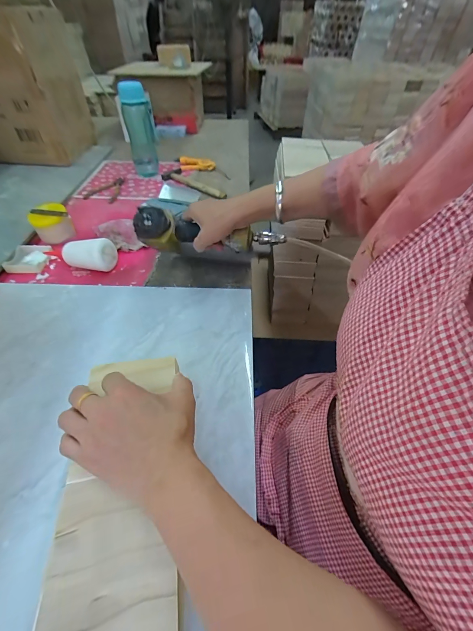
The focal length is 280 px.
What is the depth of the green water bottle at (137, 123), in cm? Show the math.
Edges: (129, 80), (150, 177)
Real span: about 30.3 cm
Span in pixels = sqrt((150 - 129)^2 + (177 - 80)^2) = 99 px
Distance = focal length * real span / span in pixels = 280 * 30.3 / 99 = 85.7 cm
